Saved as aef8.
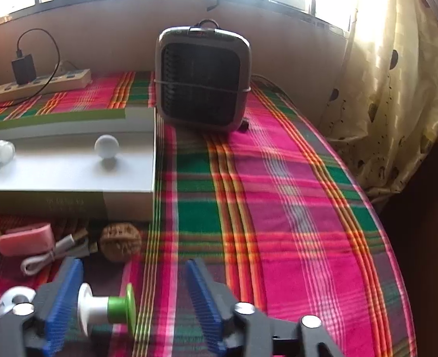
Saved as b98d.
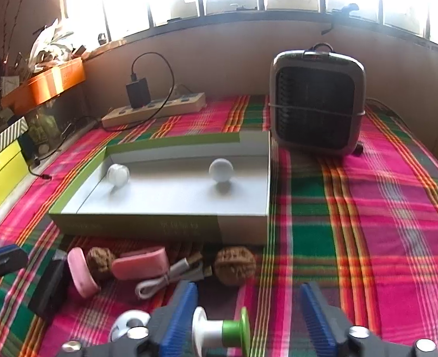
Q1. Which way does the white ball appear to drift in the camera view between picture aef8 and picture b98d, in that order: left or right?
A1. right

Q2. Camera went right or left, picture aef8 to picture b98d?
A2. left

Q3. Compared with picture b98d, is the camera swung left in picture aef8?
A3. no

